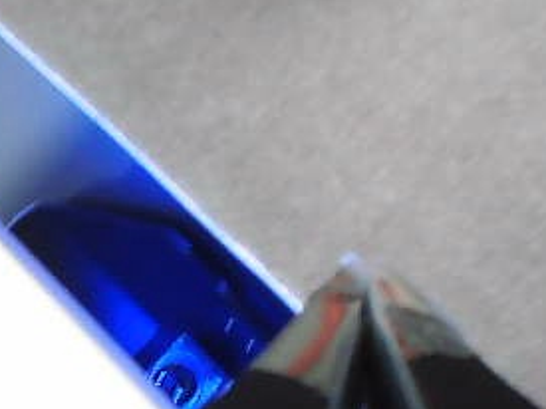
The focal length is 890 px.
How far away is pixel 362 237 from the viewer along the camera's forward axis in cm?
30.8

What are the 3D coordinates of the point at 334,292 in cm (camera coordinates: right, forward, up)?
(0.8, 12.0, -1.2)

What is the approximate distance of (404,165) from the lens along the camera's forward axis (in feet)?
1.014

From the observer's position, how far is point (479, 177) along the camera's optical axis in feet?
0.997

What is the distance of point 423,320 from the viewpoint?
0.364 ft

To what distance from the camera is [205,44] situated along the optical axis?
0.329 meters

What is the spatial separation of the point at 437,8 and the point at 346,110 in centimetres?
5.0

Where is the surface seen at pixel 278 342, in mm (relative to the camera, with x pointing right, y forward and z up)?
(1, 107, -16)

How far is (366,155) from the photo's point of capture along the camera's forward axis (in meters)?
0.312

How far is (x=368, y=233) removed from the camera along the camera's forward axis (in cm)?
30.8

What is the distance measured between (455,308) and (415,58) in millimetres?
89

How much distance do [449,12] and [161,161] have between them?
11.7cm

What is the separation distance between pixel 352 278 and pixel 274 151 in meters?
0.194

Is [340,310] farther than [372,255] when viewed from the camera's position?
No

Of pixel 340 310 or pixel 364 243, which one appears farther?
pixel 364 243

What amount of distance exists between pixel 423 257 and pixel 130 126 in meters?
0.115

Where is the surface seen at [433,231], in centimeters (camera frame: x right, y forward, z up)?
(5.5, 30.4, -0.9)

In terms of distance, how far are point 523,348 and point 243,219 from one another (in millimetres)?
104

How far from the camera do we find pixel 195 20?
33.1 centimetres

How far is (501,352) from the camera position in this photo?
0.964ft
